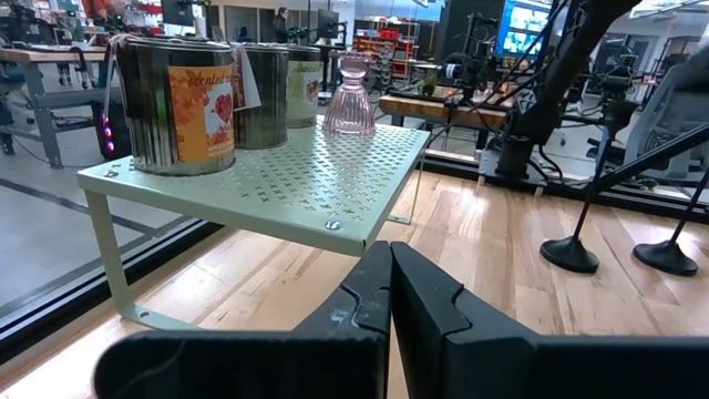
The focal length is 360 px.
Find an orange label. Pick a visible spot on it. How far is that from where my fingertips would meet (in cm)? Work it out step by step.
Where the fingertips would meet: pixel (390, 265), depth ~ 11.0 cm
Orange label: pixel (201, 84), depth ~ 24.7 cm
Forward = object depth - fingertip depth = 24.7 - 11.0 = 13.7 cm
Right of the fingertips ~ -11.8 cm
Down from the fingertips ~ -10.1 cm
Total distance = sqrt(forward**2 + right**2 + down**2) = sqrt(13.7**2 + (-11.8)**2 + (-10.1)**2) = 20.7 cm
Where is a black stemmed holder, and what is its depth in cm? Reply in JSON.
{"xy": [565, 253], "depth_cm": 46.6}
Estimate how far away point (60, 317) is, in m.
0.306
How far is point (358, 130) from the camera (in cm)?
41.8
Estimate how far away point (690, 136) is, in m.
0.542
